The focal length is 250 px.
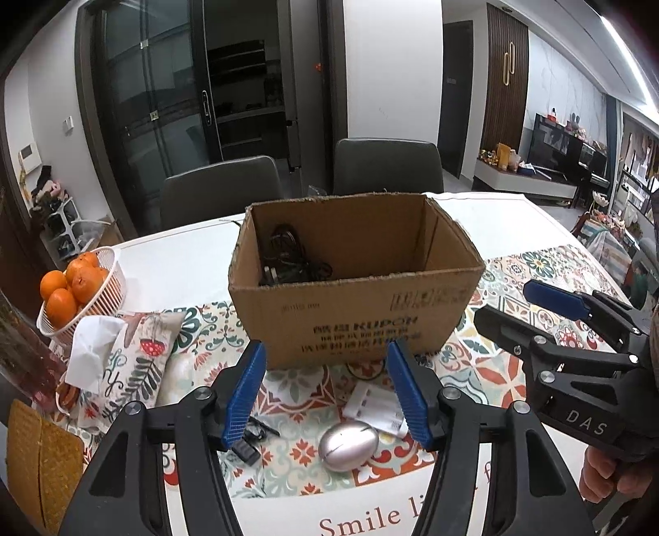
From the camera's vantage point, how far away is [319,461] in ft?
0.705

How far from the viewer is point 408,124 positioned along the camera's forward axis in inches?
47.96

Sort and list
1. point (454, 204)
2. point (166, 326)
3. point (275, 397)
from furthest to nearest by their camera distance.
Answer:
point (454, 204) → point (166, 326) → point (275, 397)

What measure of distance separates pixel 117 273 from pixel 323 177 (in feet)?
4.784

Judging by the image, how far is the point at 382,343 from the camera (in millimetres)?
264

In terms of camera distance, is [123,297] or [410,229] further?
[123,297]

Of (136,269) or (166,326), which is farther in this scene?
(136,269)

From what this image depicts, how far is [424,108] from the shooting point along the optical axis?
1151 mm

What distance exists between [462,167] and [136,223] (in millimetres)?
3314

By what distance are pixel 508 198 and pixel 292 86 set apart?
4.266 ft

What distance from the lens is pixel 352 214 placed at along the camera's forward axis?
0.312 metres

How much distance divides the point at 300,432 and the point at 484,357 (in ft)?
0.840

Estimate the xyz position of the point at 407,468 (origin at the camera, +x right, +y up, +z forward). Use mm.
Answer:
(85, -196, 202)

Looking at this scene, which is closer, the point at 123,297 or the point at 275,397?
the point at 275,397

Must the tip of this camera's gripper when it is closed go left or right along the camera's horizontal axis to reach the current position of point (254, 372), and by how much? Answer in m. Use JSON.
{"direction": "left", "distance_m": 0.029}

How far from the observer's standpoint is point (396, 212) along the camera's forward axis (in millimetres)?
313

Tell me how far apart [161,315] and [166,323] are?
0.015 metres

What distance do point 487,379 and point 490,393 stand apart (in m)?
0.021

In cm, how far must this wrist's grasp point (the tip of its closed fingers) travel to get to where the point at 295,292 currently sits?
7.4

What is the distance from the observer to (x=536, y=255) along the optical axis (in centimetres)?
44.0

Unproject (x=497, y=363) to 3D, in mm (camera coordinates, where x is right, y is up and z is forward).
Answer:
(235, -114, 277)

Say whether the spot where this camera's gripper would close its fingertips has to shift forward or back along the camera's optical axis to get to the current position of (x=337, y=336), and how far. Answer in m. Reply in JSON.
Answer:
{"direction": "forward", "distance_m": 0.116}

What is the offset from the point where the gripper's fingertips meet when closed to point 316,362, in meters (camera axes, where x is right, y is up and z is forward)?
(-0.012, -0.062, 0.156)

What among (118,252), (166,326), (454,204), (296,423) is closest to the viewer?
(296,423)

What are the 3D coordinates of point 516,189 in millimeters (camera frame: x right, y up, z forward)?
(2017, 962, 2009)

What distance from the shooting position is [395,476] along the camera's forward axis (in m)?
0.197

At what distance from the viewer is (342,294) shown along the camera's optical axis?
0.662 ft
